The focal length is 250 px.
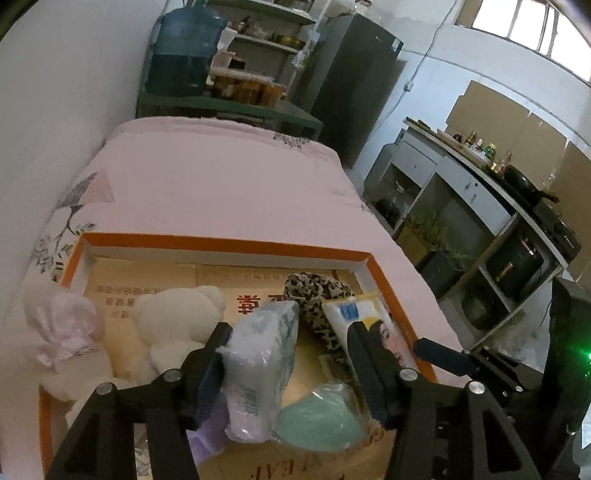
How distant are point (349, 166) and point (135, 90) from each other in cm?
220.8

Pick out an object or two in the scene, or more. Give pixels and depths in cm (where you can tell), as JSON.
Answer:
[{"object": "pink-covered bed", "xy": [222, 191], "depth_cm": 32.8}, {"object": "kitchen counter", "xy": [494, 183], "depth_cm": 82.6}, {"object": "shallow orange-rimmed tray", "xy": [222, 244], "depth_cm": 20.7}, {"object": "clear tissue pack", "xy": [261, 367]}, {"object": "white plush bear", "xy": [175, 324], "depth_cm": 12.3}]

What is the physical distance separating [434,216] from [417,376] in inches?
62.85

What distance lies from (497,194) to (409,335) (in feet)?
3.624

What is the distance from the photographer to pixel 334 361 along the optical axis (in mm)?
184

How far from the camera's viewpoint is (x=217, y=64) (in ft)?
3.470

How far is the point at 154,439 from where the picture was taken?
0.040m

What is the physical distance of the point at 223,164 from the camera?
1.263 ft

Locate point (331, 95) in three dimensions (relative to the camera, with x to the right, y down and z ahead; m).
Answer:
(0.311, -1.252, 1.838)

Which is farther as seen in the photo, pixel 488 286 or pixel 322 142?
pixel 322 142

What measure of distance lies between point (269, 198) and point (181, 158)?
17.0 cm

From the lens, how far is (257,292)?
0.705ft

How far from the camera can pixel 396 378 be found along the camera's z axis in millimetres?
70

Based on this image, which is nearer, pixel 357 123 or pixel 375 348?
pixel 375 348

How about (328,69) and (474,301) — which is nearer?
(474,301)

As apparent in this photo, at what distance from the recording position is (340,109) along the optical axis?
6.454 ft

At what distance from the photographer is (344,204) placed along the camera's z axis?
43.3 centimetres

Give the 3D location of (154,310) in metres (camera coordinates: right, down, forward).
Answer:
(-0.084, 0.040, 0.124)
